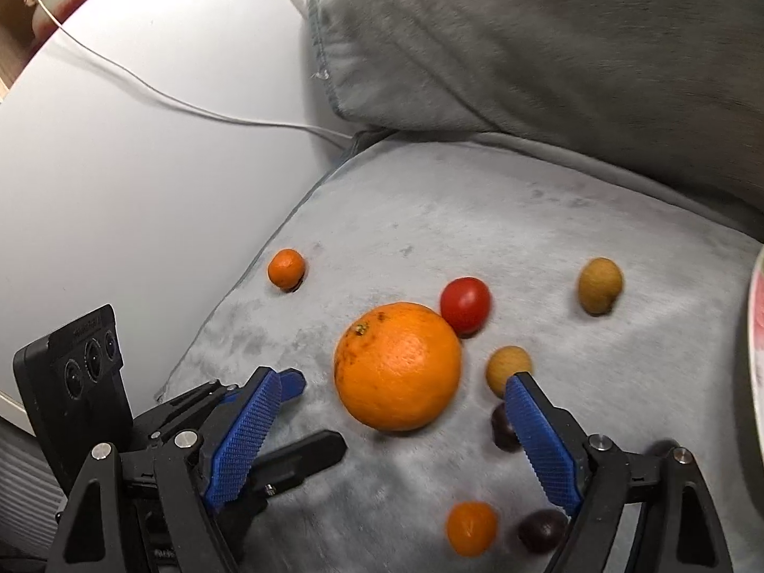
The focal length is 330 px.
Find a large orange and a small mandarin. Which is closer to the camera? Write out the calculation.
Large orange: pixel (398, 365), depth: about 14.9 cm
Small mandarin: pixel (286, 269), depth: about 28.4 cm
Compare the depths: 14.9 < 28.4
Closer to the camera: large orange
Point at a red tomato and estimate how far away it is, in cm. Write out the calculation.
Pixel: (465, 305)
Opposite edges: (449, 282), (484, 325)
Size in the image = sqrt((484 - 449)^2 + (325 - 282)^2) = 55 px
True size: about 3.3 cm
Depth = focal length * true size / size in the image = 330 * 3.3 / 55 = 19.8 cm
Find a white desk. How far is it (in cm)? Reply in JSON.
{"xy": [122, 163], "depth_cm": 22.8}
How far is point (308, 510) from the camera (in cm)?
16.7
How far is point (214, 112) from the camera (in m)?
0.274
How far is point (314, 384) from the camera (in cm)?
22.2
